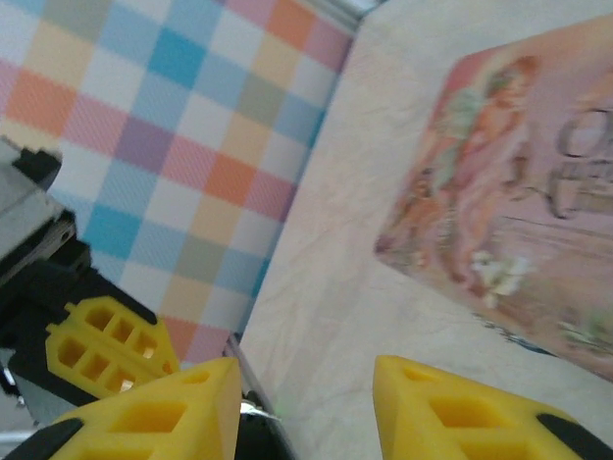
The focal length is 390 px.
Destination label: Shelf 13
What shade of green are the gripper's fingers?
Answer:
They're yellow, not green.
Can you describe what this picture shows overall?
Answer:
A gripper with yellow fingers is over a pale, marbled surface. A pink item with rounded corners, decorated with figures and flowers, lies on the right. A multicoloured checked pattern fills the upper left.
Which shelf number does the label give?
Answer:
Shelf 13
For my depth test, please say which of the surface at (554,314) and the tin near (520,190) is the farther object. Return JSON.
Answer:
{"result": "tin near (520,190)"}
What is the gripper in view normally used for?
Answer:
It is used for grasping and moving objects.
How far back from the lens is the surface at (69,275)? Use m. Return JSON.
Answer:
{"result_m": 0.168}
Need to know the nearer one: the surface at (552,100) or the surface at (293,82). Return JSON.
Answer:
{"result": "surface at (552,100)"}
